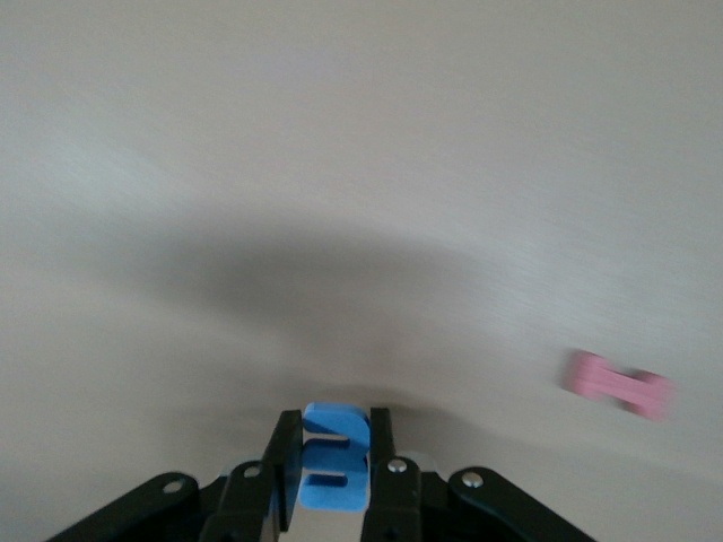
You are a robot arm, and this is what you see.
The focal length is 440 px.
How far back from the lens is pixel (53, 155)? No need to be exact.
Answer: 19 cm
depth from camera for pixel (77, 318)
No need to be exact.
Answer: 19 cm
Pixel (658, 64) is how far from the camera? No need to be exact.
Answer: 17 cm
Work out how far pixel (562, 85) is from the camera's viewpoint. No need to be exact.
Answer: 17 cm
depth of pixel (473, 88)
No need to be exact.
Answer: 17 cm
